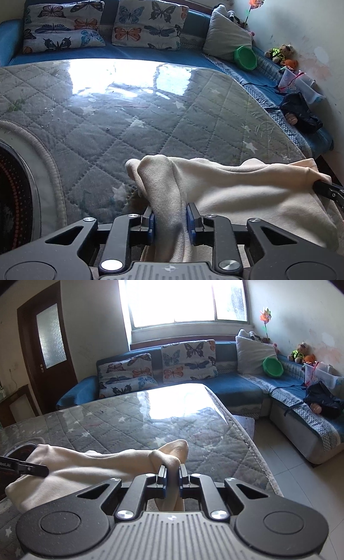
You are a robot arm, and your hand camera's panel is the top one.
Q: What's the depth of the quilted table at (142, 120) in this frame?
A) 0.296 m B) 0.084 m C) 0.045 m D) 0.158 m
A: A
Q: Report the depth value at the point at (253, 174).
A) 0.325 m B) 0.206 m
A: B
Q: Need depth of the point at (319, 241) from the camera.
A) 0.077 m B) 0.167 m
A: B
